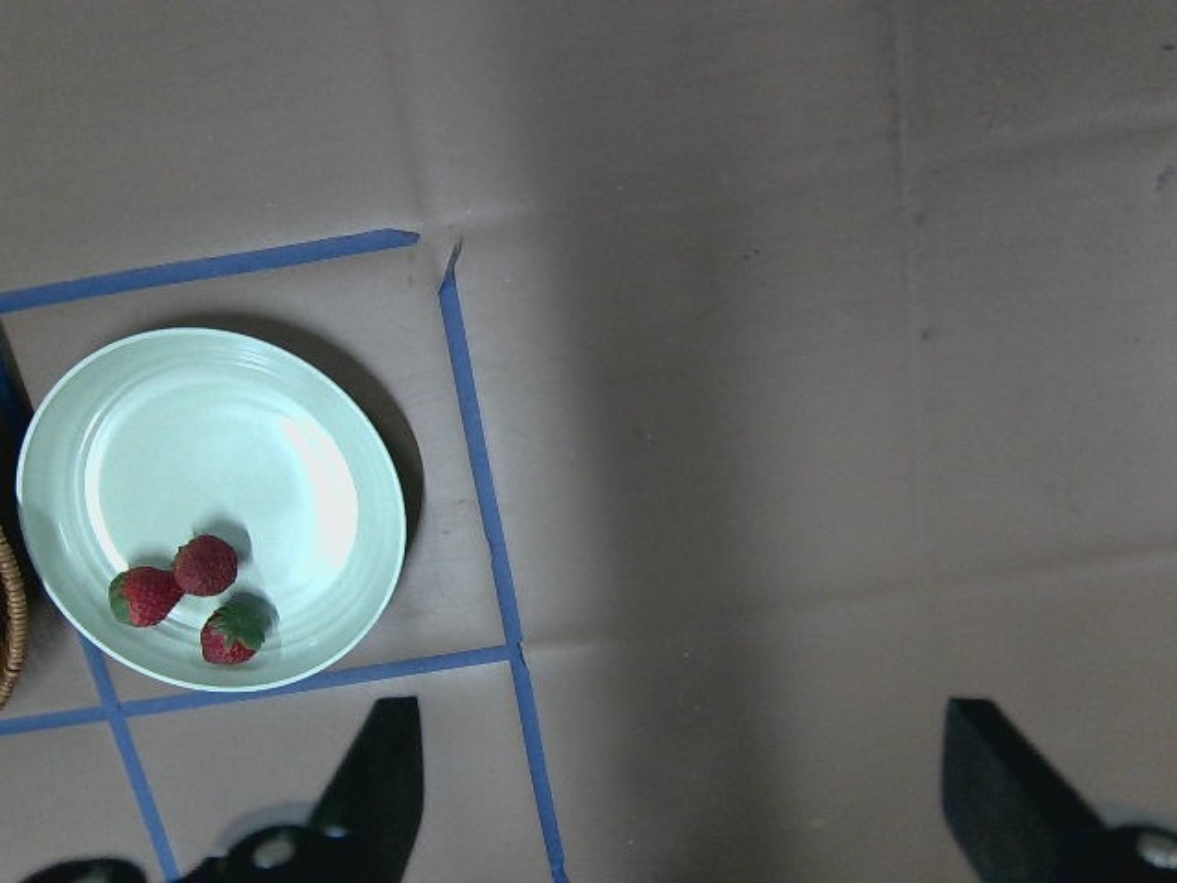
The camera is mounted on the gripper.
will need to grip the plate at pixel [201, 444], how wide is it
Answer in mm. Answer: 199 mm
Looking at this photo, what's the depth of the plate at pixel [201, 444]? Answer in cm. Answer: 45.4 cm
